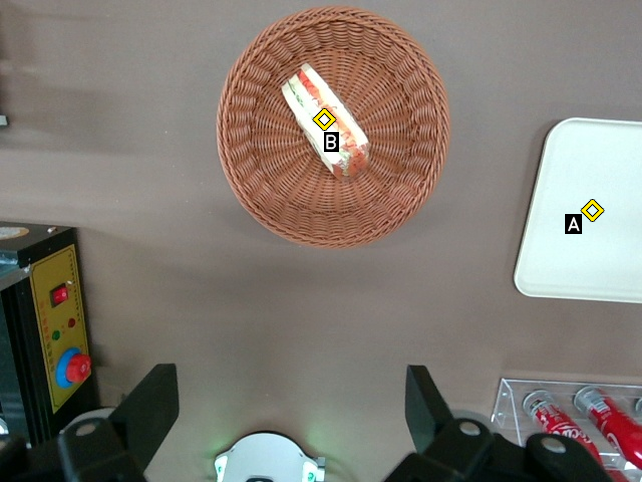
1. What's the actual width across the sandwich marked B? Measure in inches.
2.2
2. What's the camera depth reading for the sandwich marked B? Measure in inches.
17.3
